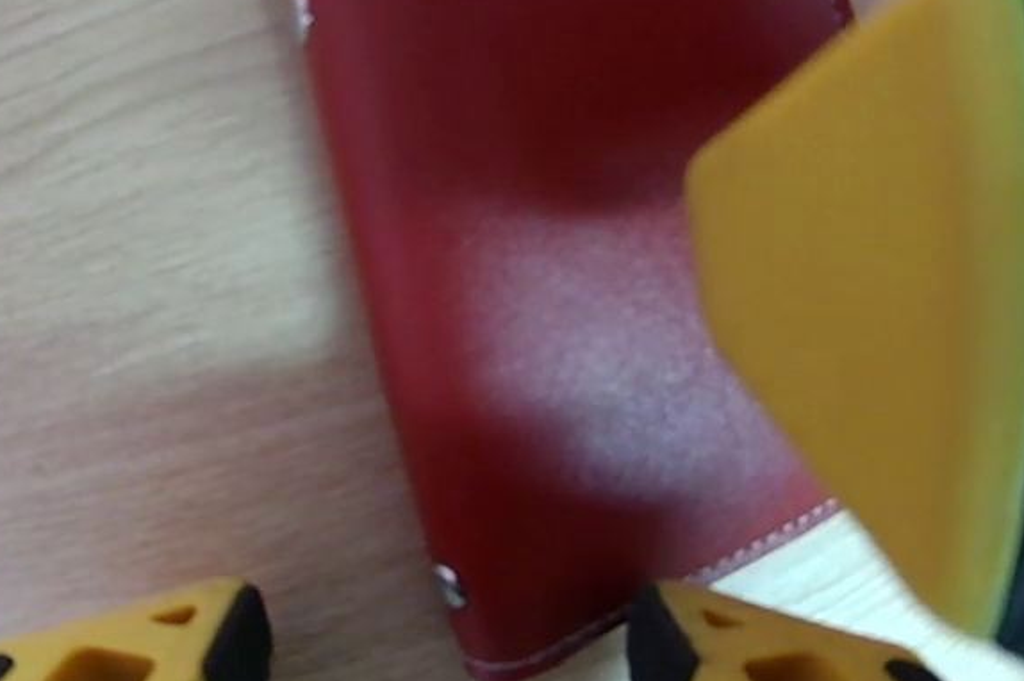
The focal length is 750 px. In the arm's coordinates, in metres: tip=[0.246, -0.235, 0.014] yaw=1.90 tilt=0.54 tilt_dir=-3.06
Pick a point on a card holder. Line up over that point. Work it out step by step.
Card holder: at (555, 209)
Going straight down, the gripper lands at: (454, 614)
Error right in the picture ≈ 0.011 m
Error up in the picture ≈ 0.052 m
Picture right, in the arm's axes = (cos(yaw), sin(yaw)) = (cos(1.90), sin(1.90)) = (-0.323, 0.946)
Picture up, in the arm's axes = (-sin(yaw), cos(yaw)) = (-0.946, -0.323)
Move = error right · picture right + error up · picture up = 0.011 · (-0.323, 0.946) + 0.052 · (-0.946, -0.323) = (-0.053, -0.006) m
Target = tip + move = (0.246, -0.235) + (-0.053, -0.006) = (0.193, -0.241) m
Distance to move = √((-0.053)² + (-0.006)²) = 0.053 m
Already lined up (within 0.02 m)? 0.053 ≥ 0.02, so no
